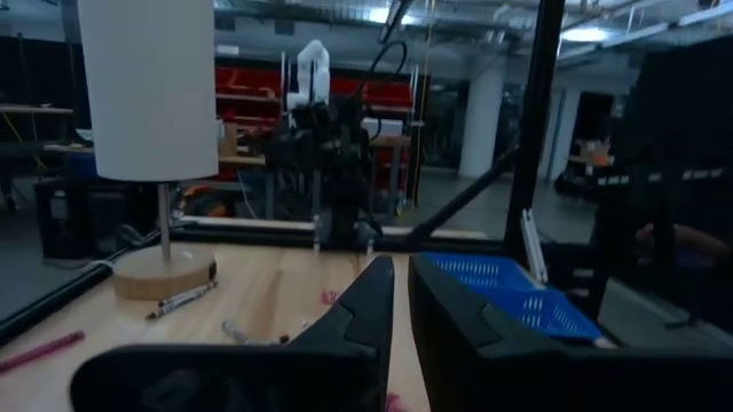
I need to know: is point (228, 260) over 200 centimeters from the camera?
Nope.
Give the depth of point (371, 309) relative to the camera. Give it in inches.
2.8
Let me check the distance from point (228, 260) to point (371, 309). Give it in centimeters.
66.0
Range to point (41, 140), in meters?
3.252
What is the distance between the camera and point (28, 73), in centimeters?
361.2
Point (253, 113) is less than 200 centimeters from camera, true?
Nope.
